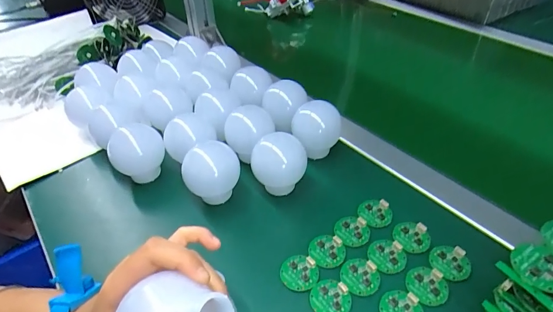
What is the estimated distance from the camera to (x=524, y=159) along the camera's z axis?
99.2 centimetres

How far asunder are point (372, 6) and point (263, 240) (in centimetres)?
67.1

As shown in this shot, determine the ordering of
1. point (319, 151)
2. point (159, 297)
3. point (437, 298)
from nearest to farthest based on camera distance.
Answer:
1. point (159, 297)
2. point (437, 298)
3. point (319, 151)

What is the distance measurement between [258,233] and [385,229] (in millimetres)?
131

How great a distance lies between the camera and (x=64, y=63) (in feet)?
1.82

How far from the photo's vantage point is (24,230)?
1011 mm

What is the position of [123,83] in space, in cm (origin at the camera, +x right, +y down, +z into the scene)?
(-20.6, -9.7, 47.2)

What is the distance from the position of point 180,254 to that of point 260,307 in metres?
0.13

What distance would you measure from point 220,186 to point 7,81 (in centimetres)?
44.7

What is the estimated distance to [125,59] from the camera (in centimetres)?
51.2

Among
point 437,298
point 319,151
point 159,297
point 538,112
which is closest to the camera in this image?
point 159,297

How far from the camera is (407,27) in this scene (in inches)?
30.85

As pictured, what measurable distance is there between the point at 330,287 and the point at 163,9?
2.165 feet

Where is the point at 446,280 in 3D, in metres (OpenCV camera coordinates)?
(0.151, 0.111, 0.313)

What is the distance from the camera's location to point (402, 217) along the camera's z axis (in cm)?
36.3

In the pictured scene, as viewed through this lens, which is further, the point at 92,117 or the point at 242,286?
the point at 92,117

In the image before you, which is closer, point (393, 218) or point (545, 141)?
point (393, 218)

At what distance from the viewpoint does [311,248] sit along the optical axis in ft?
1.11

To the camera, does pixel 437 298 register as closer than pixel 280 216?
Yes

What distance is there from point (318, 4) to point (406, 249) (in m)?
0.61

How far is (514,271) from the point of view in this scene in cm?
23.1

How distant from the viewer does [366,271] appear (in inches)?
12.65

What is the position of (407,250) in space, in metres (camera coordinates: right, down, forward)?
(0.126, 0.091, 0.338)
